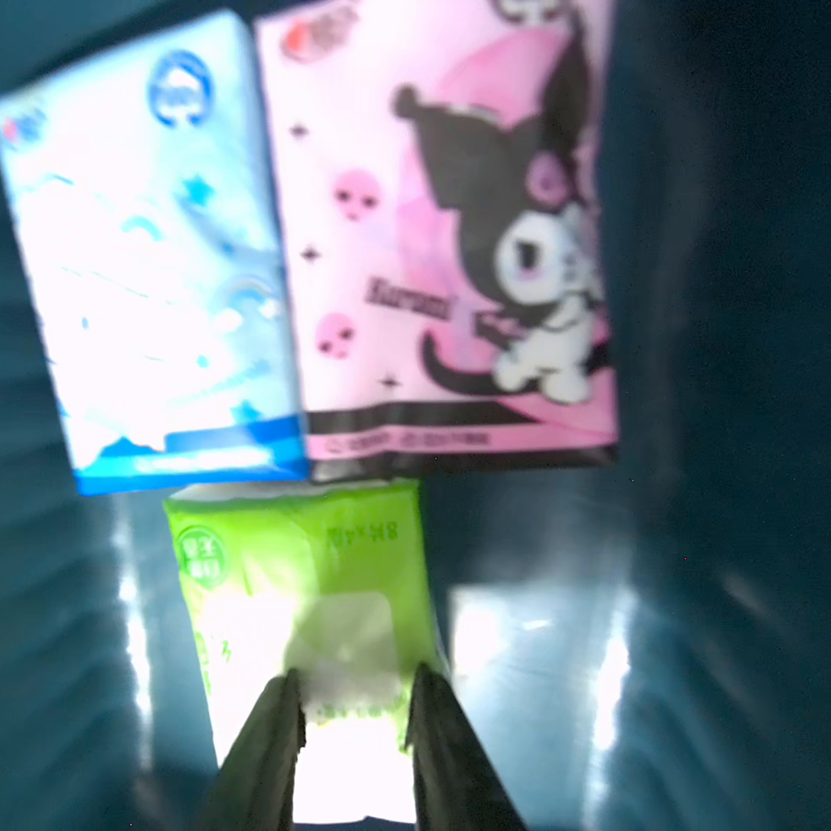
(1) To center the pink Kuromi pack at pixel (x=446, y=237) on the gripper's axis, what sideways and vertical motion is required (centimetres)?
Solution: Right 1.4 centimetres / up 8.0 centimetres
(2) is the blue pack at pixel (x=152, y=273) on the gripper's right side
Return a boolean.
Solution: False
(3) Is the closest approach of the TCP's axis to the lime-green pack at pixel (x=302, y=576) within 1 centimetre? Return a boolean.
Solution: False
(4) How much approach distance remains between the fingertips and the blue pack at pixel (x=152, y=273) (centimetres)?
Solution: Approx. 2.4 centimetres
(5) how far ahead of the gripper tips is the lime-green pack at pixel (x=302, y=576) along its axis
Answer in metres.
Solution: Approx. 0.005 metres
